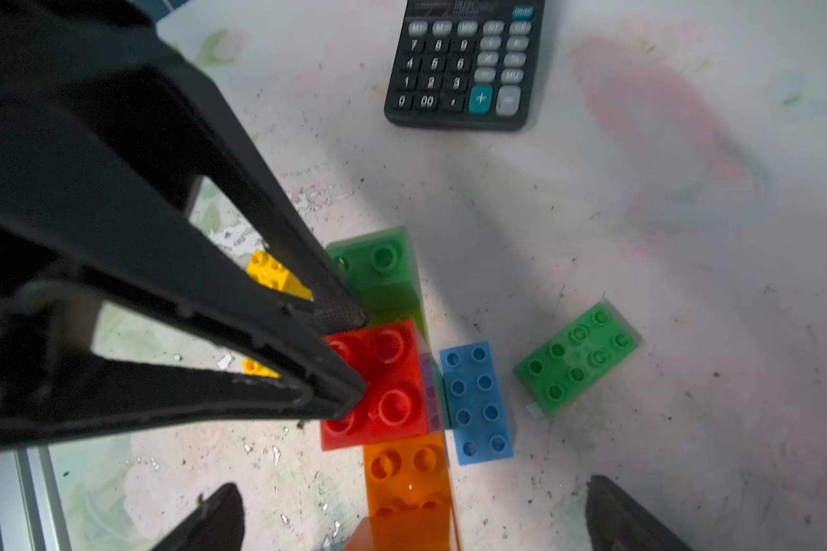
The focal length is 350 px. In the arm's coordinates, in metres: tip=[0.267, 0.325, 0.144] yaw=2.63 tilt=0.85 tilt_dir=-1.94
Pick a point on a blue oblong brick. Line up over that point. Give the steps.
Blue oblong brick: pixel (475, 402)
Where the gripper would land: (418, 486)
Offset right in the image ≈ 0.023 m
Offset up in the image ≈ 0.035 m
Image right, in the arm's axes = (cos(yaw), sin(yaw)) = (cos(2.63), sin(2.63)) = (-0.872, 0.490)
Image up, in the arm's axes = (-sin(yaw), cos(yaw)) = (-0.490, -0.872)
Move = offset right × image right + offset up × image up = 0.023 × (-0.872, 0.490) + 0.035 × (-0.490, -0.872) = (-0.037, -0.019) m
Target = tip + move = (0.267, 0.325) + (-0.037, -0.019) = (0.230, 0.306) m
Distance to move = √((-0.037)² + (-0.019)²) = 0.042 m
Lined up to begin with (within 0.02 m)? 0.042 ≥ 0.02, so no
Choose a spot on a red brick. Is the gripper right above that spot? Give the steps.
Red brick: pixel (387, 383)
Where the gripper would land: (418, 486)
Offset right in the image ≈ -0.005 m
Offset up in the image ≈ 0.027 m
Image right, in the arm's axes = (cos(yaw), sin(yaw)) = (cos(2.63), sin(2.63)) = (-0.872, 0.490)
Image up, in the arm's axes = (-sin(yaw), cos(yaw)) = (-0.490, -0.872)
Move = offset right × image right + offset up × image up = -0.005 × (-0.872, 0.490) + 0.027 × (-0.490, -0.872) = (-0.009, -0.026) m
Target = tip + move = (0.267, 0.325) + (-0.009, -0.026) = (0.258, 0.299) m
Distance to move = √((-0.009)² + (-0.026)²) = 0.028 m
Lined up (within 0.02 m)? 0.028 ≥ 0.02, so no
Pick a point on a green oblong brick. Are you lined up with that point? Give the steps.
Green oblong brick: pixel (576, 357)
Where the gripper would land: (418, 486)
Offset right in the image ≈ 0.083 m
Offset up in the image ≈ 0.059 m
Image right, in the arm's axes = (cos(yaw), sin(yaw)) = (cos(2.63), sin(2.63)) = (-0.872, 0.490)
Image up, in the arm's axes = (-sin(yaw), cos(yaw)) = (-0.490, -0.872)
Move = offset right × image right + offset up × image up = 0.083 × (-0.872, 0.490) + 0.059 × (-0.490, -0.872) = (-0.101, -0.011) m
Target = tip + move = (0.267, 0.325) + (-0.101, -0.011) = (0.166, 0.314) m
Distance to move = √((-0.101)² + (-0.011)²) = 0.102 m
Lined up (within 0.02 m)? 0.102 ≥ 0.02, so no
